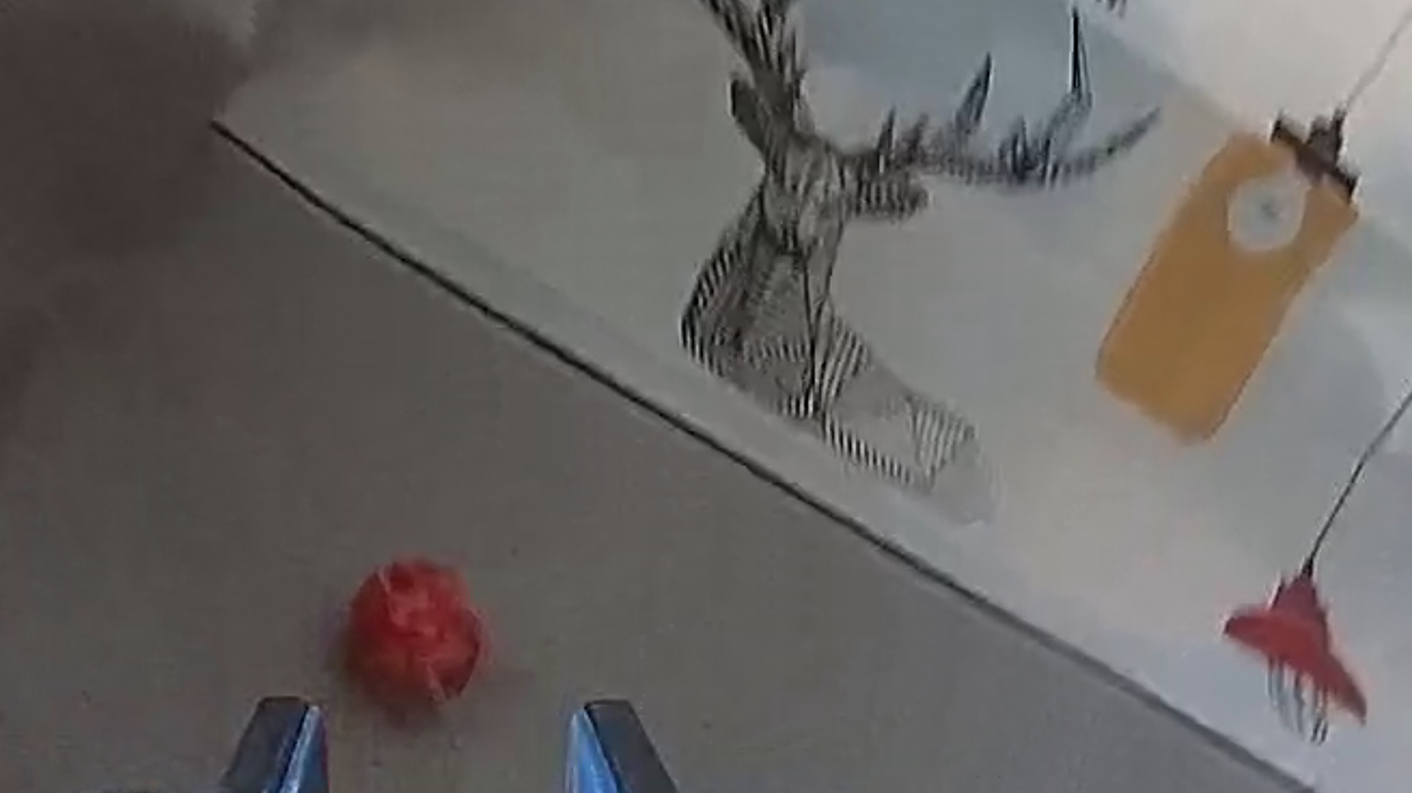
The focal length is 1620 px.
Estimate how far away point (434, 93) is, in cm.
52.1
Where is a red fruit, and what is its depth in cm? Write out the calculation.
Location: (414, 641)
Edge pixels: (378, 572), (443, 703)
Span in pixels = √((443 - 378)² + (703 - 572)²) = 146 px
True span ≈ 3.1 cm
Distance from the camera = focal length × true span / span in pixels = 1620 × 3.1 / 146 = 34.4 cm
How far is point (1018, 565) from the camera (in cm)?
50.2
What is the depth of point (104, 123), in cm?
28.8
